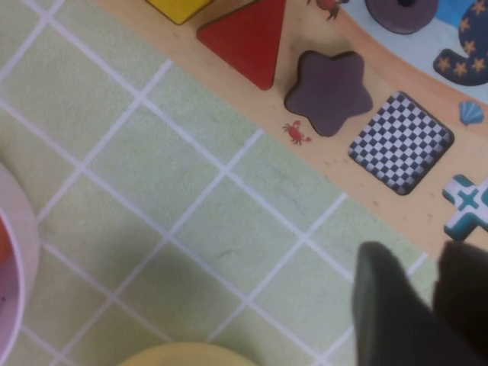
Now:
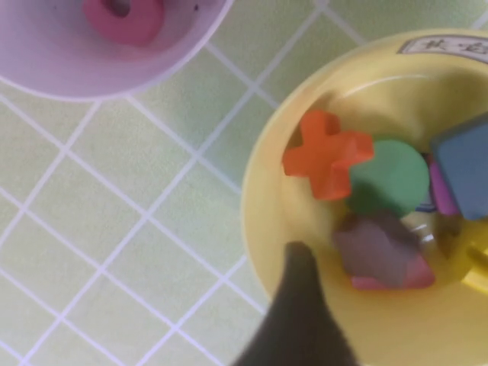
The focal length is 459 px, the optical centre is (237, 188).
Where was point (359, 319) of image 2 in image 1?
out of view
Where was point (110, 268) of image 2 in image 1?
out of view
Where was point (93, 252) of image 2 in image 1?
out of view
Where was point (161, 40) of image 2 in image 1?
out of view
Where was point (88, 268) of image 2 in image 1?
out of view
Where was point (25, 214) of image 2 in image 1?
out of view
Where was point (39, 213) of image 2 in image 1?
out of view
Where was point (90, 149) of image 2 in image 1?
out of view
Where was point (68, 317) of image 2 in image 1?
out of view
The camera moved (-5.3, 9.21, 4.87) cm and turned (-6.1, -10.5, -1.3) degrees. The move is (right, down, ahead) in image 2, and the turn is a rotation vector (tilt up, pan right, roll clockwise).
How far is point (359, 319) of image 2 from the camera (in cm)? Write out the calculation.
Match in image 1: out of view, so can't triangulate
Estimated depth ≈ 19.6 cm
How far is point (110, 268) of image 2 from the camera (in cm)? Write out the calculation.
Match in image 1: out of view, so can't triangulate
Estimated depth ≈ 24.2 cm
